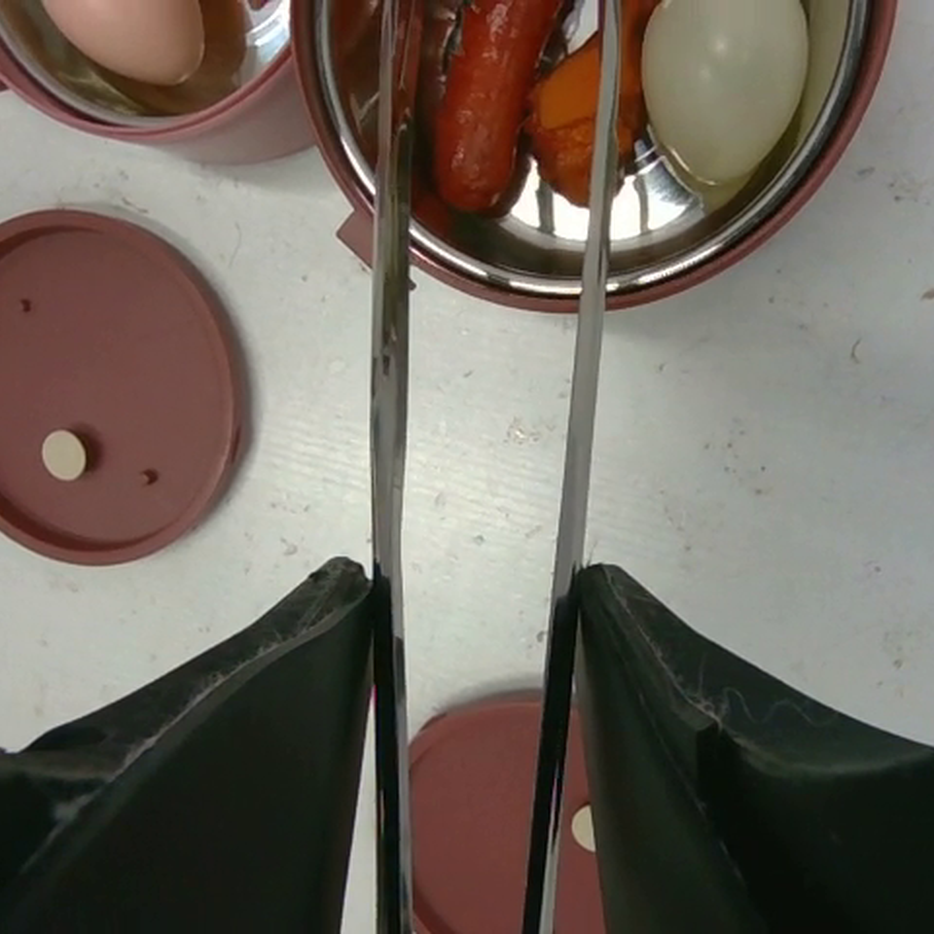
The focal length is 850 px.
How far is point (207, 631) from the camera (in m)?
0.367
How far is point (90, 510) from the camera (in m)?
0.362
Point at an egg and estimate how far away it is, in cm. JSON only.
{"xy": [726, 47], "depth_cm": 24.0}
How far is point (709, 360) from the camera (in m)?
0.301
